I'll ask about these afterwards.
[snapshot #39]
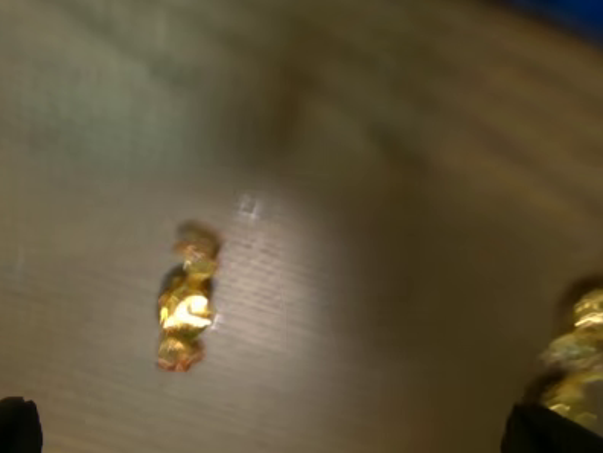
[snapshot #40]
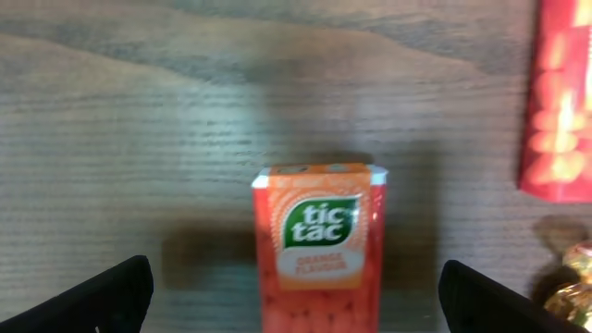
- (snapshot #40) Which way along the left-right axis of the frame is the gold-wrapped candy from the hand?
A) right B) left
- A
